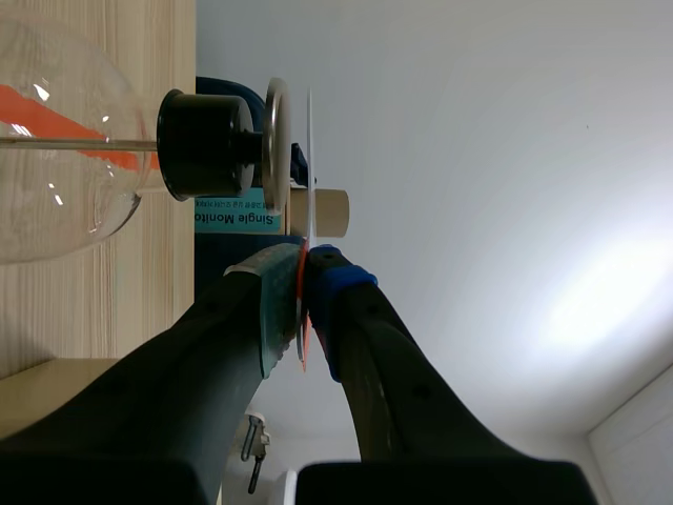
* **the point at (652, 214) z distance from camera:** 118.1 cm.
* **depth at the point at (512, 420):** 214.0 cm.
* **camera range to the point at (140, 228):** 36.7 cm.
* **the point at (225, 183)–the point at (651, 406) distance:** 225.8 cm.
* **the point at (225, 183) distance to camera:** 14.3 cm.
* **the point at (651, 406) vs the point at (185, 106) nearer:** The point at (185, 106).
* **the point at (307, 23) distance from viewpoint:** 86.3 cm.
